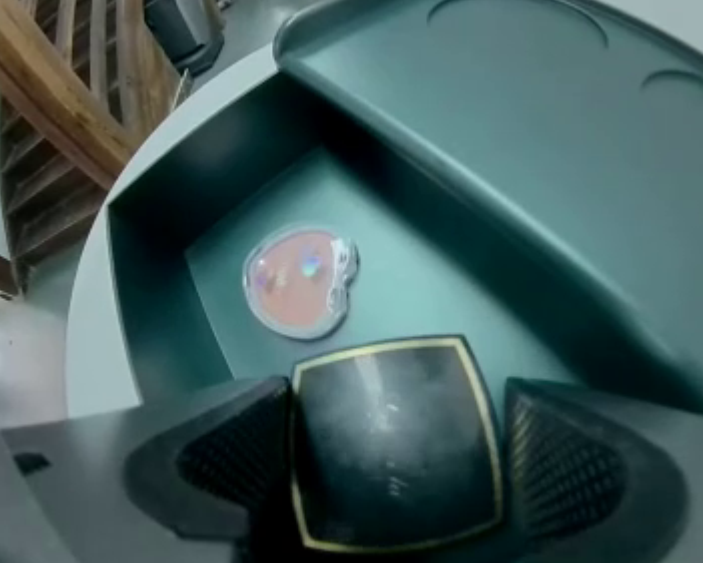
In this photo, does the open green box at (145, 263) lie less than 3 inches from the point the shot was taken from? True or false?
false
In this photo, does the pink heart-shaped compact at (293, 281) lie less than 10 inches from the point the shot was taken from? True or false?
true
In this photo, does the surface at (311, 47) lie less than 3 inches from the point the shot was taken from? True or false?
false
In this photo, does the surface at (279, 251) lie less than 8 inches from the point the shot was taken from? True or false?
true
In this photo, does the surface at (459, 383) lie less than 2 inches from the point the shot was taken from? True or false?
false
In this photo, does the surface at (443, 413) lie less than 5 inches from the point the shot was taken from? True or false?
true
